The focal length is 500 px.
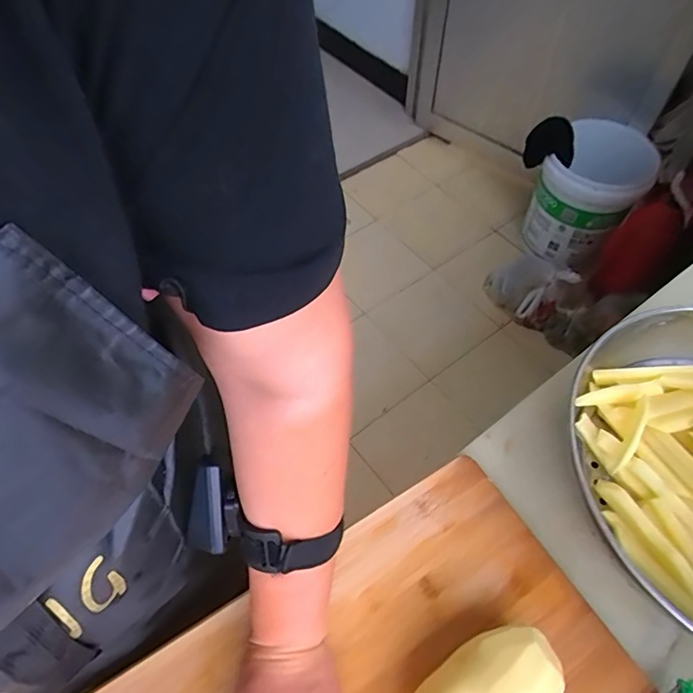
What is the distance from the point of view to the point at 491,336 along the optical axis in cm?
149.1

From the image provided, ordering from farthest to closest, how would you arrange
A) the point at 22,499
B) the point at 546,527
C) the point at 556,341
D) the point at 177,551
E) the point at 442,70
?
the point at 442,70, the point at 556,341, the point at 546,527, the point at 177,551, the point at 22,499

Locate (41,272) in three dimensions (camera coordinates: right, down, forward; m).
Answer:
(-0.077, -0.019, 0.126)

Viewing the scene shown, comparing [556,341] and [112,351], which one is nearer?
[112,351]

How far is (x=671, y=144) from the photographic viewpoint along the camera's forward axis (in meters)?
1.82

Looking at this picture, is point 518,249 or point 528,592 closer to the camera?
point 528,592

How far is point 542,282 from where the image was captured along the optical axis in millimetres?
1483

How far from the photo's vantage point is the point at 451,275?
1.62 meters

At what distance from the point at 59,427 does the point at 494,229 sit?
1.65m

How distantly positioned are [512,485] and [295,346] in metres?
0.33

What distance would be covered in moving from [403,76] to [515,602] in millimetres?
1906

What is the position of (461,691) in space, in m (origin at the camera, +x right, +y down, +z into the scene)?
(0.073, 0.221, 0.319)

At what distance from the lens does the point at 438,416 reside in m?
1.37

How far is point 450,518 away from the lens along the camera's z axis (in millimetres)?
440

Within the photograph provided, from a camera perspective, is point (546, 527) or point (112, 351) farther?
point (546, 527)

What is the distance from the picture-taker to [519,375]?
1420 millimetres

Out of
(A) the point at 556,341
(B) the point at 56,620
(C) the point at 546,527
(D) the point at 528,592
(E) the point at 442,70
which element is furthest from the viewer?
(E) the point at 442,70

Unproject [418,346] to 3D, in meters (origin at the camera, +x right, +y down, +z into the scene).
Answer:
(0.211, 0.001, 1.471)

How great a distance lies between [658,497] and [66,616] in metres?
0.45

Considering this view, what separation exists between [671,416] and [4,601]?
50.3 centimetres

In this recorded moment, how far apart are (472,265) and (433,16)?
0.79m

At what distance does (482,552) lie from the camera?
423 mm

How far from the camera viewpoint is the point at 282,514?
30.6 centimetres
